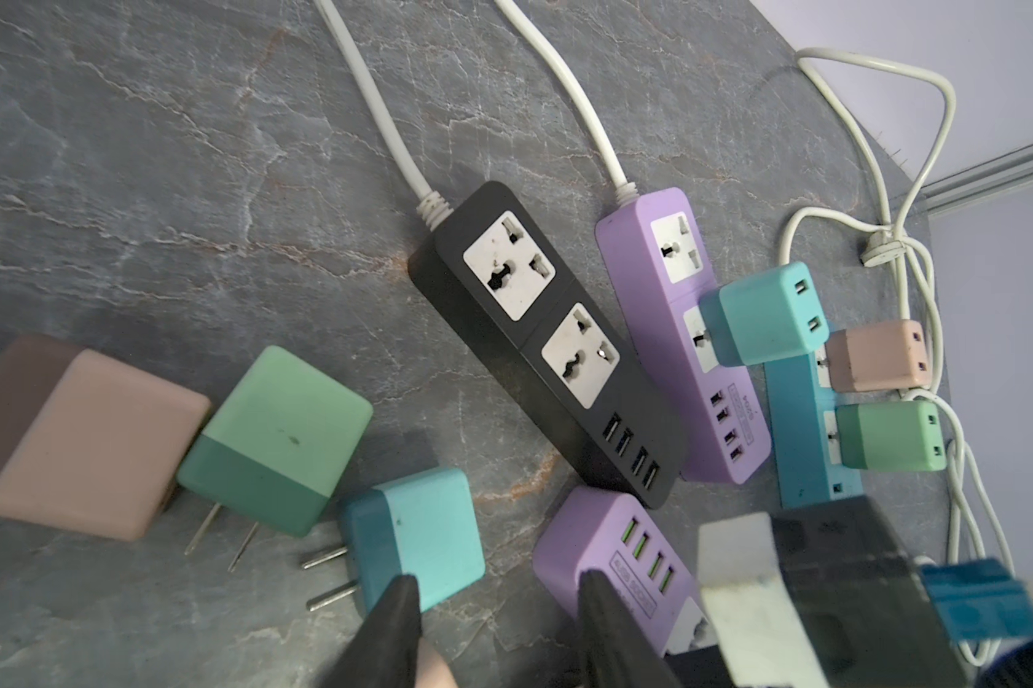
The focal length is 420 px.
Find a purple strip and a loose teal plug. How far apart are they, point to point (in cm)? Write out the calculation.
Purple strip: at (614, 548), depth ≈ 18.0 cm
Loose teal plug: at (410, 536), depth ≈ 14.3 cm
Gap across the image ≈ 8.4 cm
Depth gap = 18.0 - 14.3 = 3.7 cm
Straight-line distance = √(gap across the image² + depth gap²) = √(8.4² + 3.7²) = 9.2 cm
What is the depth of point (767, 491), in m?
0.294
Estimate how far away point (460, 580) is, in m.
0.151
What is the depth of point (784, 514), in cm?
11.5
